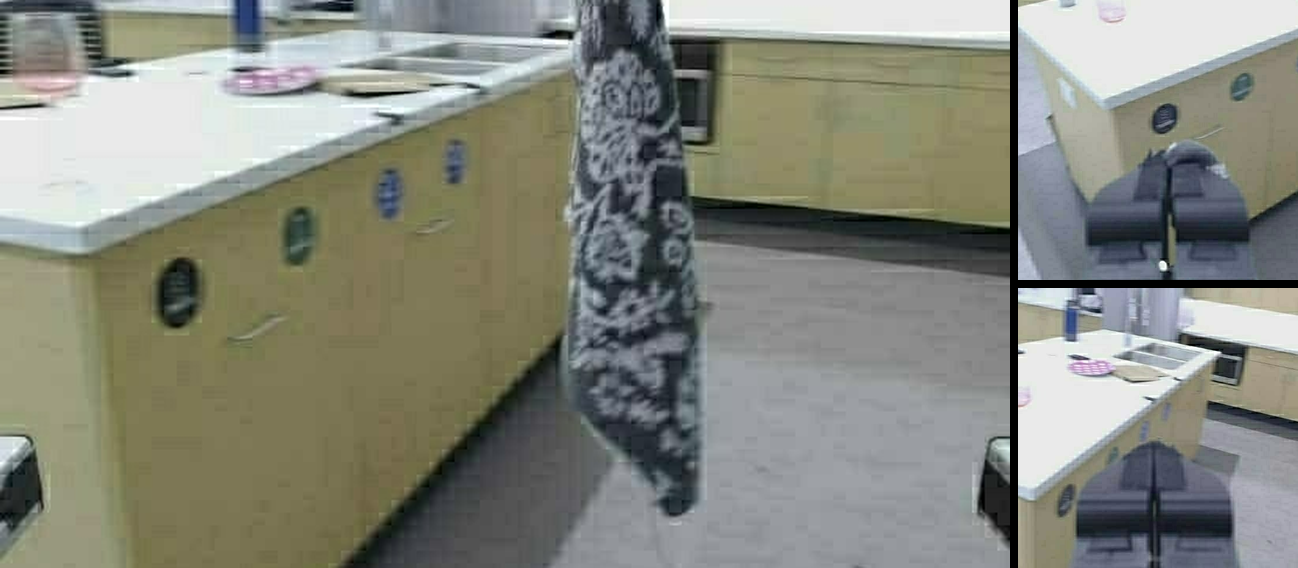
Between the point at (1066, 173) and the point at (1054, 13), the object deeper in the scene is the point at (1066, 173).
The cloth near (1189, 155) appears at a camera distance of 0.12 meters.
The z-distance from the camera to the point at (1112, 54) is 1.08 meters.
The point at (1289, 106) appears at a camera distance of 1.33 meters.
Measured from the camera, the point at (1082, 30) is 1.26 meters away.
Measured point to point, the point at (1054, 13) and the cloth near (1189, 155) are 1.44 meters apart.
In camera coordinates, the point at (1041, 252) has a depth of 1.59 meters.
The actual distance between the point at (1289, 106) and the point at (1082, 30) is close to 0.74 meters.
